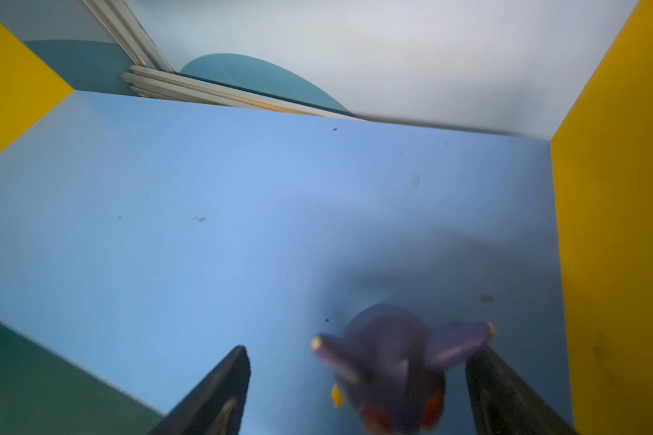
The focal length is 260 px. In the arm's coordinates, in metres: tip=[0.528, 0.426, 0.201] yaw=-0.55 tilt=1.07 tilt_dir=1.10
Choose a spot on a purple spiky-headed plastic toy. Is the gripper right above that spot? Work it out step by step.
Purple spiky-headed plastic toy: pixel (411, 355)
Where the gripper would land: (351, 362)
Gap right in the image ≈ 0.020 m
Gap up in the image ≈ -0.002 m
Image right, in the arm's axes = (cos(yaw), sin(yaw)) = (cos(-0.55), sin(-0.55)) = (0.853, -0.523)
Image up, in the arm's axes = (-sin(yaw), cos(yaw)) = (0.523, 0.853)
Move = gap right × image right + gap up × image up = 0.020 × (0.853, -0.523) + (-0.002) × (0.523, 0.853) = (0.016, -0.012) m
Goal = tip + move = (0.528, 0.426) + (0.016, -0.012) = (0.544, 0.414) m
Distance to move = √(0.016² + (-0.012)²) = 0.02000 m
Lined up (within 0.02 m)? 0.02000 ≥ 0.02, so no
